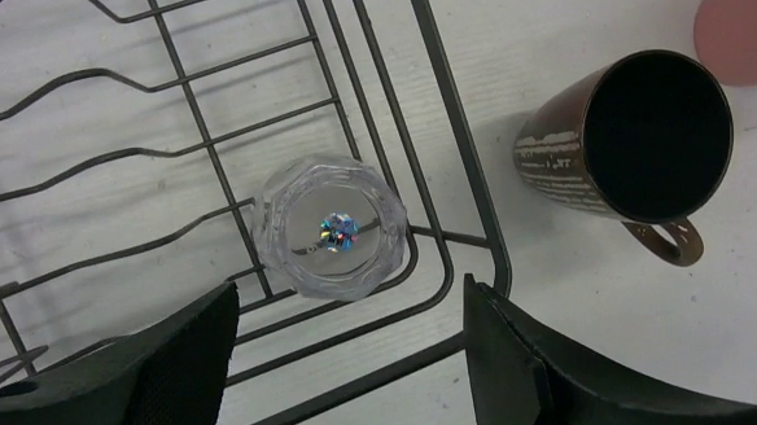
Suppose you trimmed away the right half of the picture. Would most of the brown cup at (630, 147) remain?
=> no
Taking image rows numbered from the top, is the row of the salmon-pink tumbler at (739, 20) minus the row of the brown cup at (630, 147) negative or positive?
=> negative
Shifting the gripper to the camera's left: is that moving closer to the brown cup at (630, 147)?
=> no
